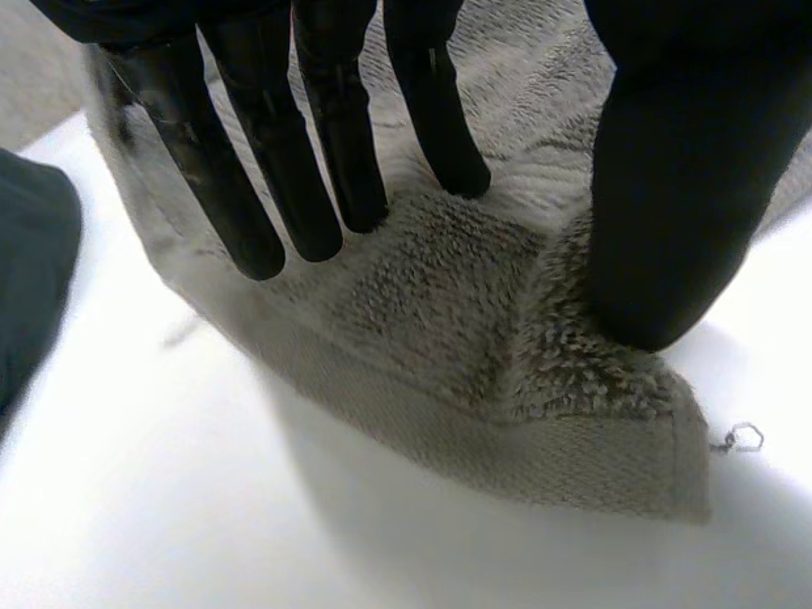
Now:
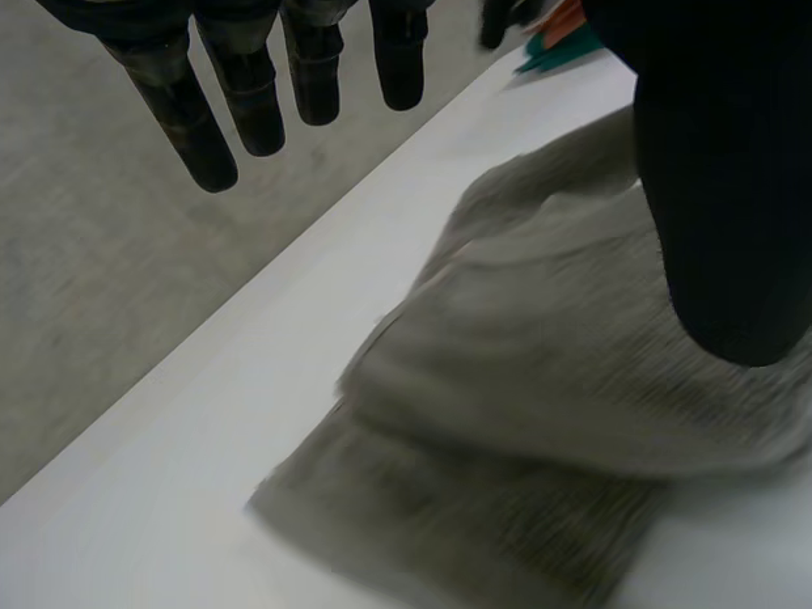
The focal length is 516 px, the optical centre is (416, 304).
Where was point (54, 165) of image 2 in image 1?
out of view
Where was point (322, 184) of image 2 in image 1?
out of view
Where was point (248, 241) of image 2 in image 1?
out of view
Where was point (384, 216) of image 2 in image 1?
out of view
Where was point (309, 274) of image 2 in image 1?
out of view
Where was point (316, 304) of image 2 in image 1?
out of view
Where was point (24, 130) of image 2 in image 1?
out of view
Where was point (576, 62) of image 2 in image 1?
out of view
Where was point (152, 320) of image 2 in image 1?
out of view
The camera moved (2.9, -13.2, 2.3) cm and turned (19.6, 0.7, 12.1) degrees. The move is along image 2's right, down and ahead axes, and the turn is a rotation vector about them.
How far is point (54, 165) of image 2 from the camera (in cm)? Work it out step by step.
In image 1: out of view, so can't triangulate
Estimated depth ≈ 58.9 cm
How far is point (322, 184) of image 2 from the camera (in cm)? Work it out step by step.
In image 1: out of view, so can't triangulate
Estimated depth ≈ 78.0 cm
